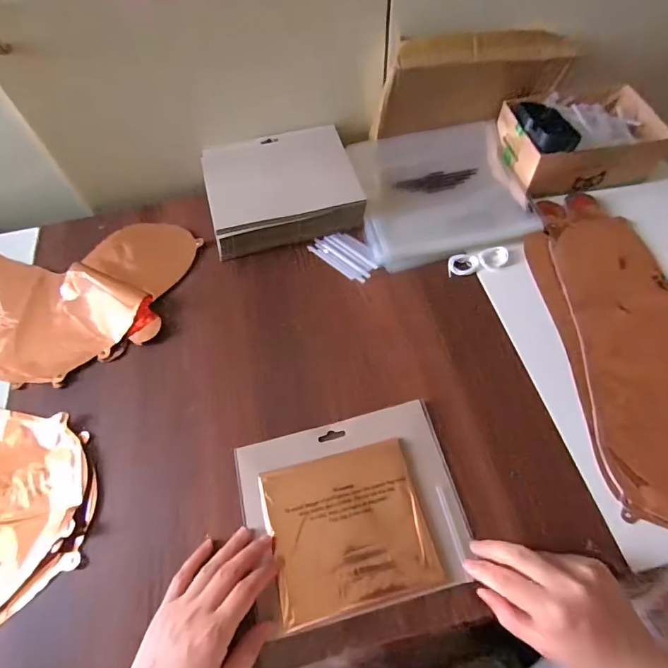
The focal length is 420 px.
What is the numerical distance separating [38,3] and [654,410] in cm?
81.5

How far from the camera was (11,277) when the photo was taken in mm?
559

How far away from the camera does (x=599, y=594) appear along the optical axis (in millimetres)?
293

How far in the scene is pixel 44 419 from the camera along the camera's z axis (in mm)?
437

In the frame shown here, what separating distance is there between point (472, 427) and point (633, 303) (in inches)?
9.95

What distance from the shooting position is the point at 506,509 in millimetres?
386

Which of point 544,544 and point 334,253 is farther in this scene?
point 334,253

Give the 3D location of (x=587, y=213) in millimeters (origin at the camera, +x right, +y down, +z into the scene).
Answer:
(330, -157, 545)

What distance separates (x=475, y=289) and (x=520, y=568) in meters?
0.306

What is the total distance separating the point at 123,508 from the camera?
1.307 ft

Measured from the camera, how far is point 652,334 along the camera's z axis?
47.0cm

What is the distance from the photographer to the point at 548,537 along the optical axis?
1.217 feet

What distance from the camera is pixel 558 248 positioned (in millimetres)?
533

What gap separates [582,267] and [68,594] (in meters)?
0.644

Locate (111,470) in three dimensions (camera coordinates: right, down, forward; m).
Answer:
(-0.221, 0.136, 0.416)

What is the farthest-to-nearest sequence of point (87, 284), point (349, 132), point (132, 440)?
1. point (349, 132)
2. point (87, 284)
3. point (132, 440)

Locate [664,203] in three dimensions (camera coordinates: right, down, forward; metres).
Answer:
(0.456, -0.179, 0.577)

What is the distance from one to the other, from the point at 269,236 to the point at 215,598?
0.400m

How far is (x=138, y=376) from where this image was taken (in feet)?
1.536

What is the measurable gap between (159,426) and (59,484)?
0.102 metres

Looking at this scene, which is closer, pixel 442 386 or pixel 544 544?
pixel 544 544

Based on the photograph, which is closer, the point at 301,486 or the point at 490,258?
the point at 301,486

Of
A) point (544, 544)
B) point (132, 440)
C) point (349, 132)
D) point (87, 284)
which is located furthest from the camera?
point (349, 132)
